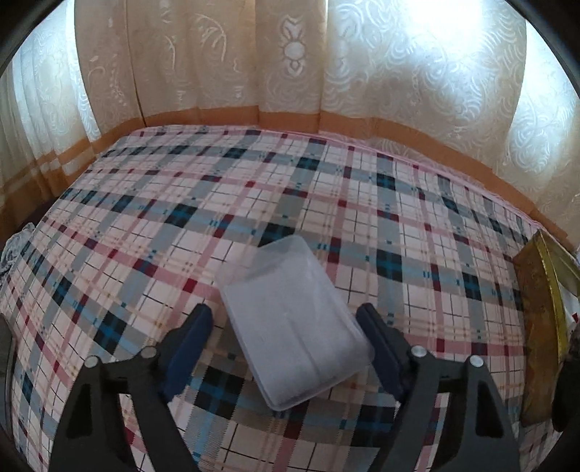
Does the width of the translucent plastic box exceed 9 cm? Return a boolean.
False
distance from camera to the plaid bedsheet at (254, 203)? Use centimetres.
17.9 cm.
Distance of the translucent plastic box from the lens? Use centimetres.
9.6 cm.
